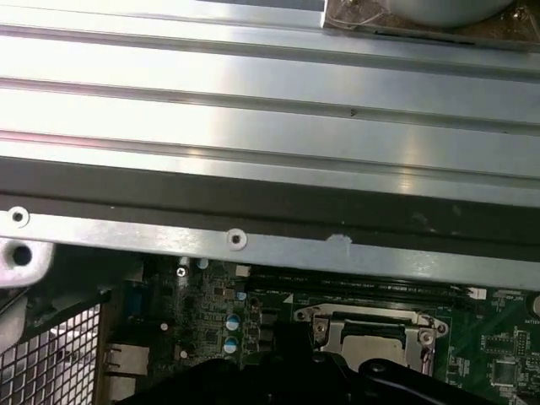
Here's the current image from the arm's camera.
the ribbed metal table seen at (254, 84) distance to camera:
25 centimeters
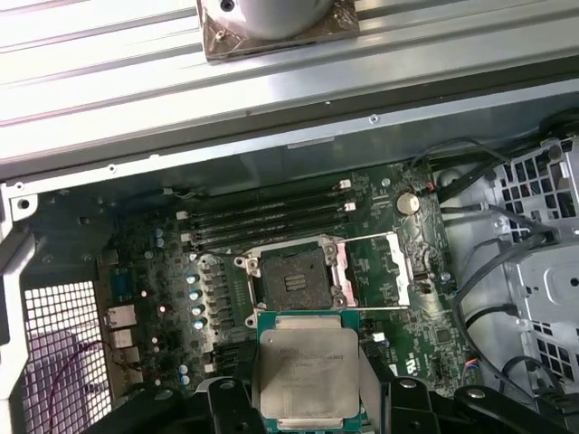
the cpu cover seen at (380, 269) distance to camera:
33 centimeters
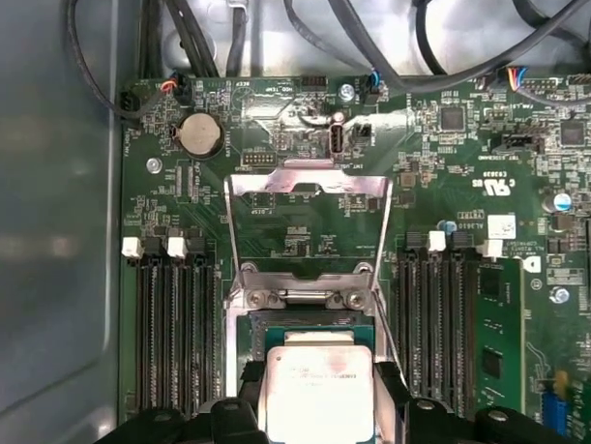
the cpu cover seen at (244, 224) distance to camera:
19 centimeters
